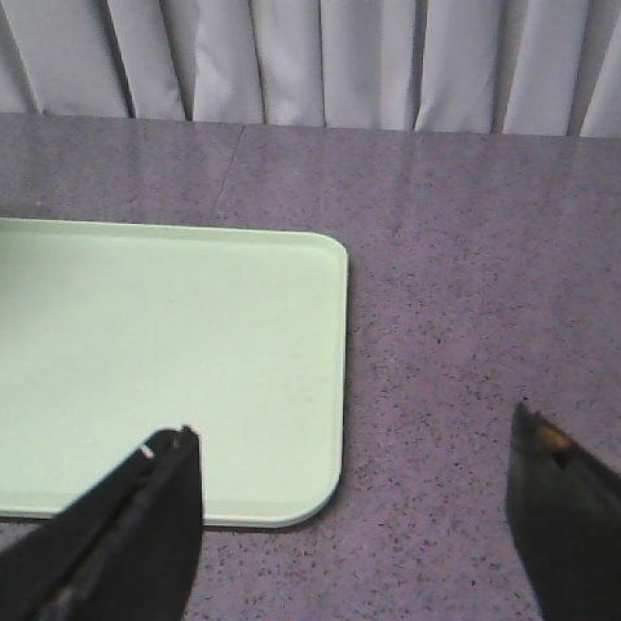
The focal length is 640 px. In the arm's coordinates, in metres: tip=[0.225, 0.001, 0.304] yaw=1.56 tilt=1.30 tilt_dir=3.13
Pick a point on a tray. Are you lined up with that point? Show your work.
Tray: at (82, 337)
Where the gripper would land, going straight down: below the picture
Offset right in the picture ≈ -0.175 m
Offset up in the picture ≈ 0.251 m
Picture right, in the arm's axes = (cos(yaw), sin(yaw)) = (cos(1.56), sin(1.56)) = (0.011, 1.000)
Picture up, in the arm's axes = (-sin(yaw), cos(yaw)) = (-1.000, 0.011)
Move = offset right × picture right + offset up × picture up = -0.175 × (0.011, 1.000) + 0.251 × (-1.000, 0.011) = (-0.253, -0.172) m
New position = tip + move = (0.225, 0.001) + (-0.253, -0.172) = (-0.028, -0.171) m
Length of the move = √((-0.253)² + (-0.172)²) = 0.306 m
Lined up (within 0.02 m)? 0.306 ≥ 0.02, so no
